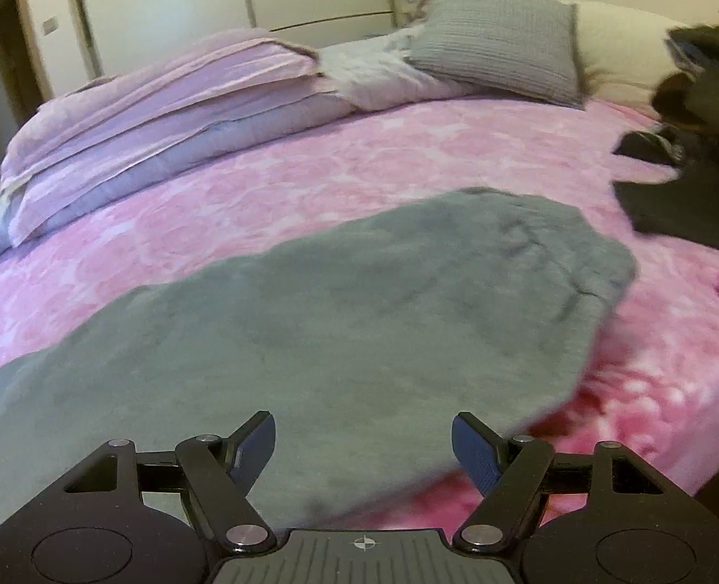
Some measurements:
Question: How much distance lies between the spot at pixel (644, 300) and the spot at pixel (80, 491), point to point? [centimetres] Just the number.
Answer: 37.1

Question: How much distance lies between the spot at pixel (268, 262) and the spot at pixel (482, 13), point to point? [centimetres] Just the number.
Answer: 90.5

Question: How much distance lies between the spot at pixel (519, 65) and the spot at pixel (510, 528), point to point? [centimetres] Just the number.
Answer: 95.0

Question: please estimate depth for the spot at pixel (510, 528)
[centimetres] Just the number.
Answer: 5.4

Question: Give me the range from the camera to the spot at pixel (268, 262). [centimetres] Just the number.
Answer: 30.0

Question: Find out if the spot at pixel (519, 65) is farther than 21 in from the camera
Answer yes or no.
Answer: yes

